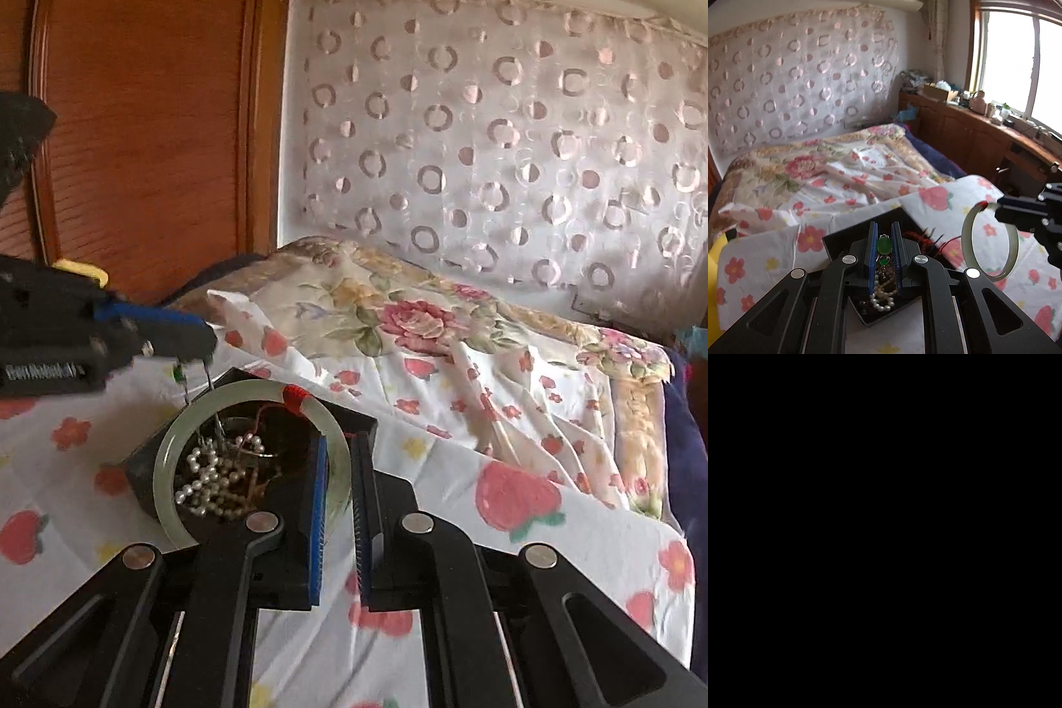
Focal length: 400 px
Question: I want to know how far the black jewelry box at <247, 459> is from the camera.
Answer: Roughly 27.1 cm

Question: How far does pixel <92, 178> lie from the point of view of this shot?
Answer: Roughly 71.1 cm

Question: Report the depth value at pixel <366, 538>.
Answer: Roughly 7.8 cm

Question: Quick one: depth of pixel <334, 282>?
Answer: Roughly 117.5 cm

Question: Does the gap between the lens and pixel <605, 309> exceed 73 cm? Return a boolean.
Answer: True

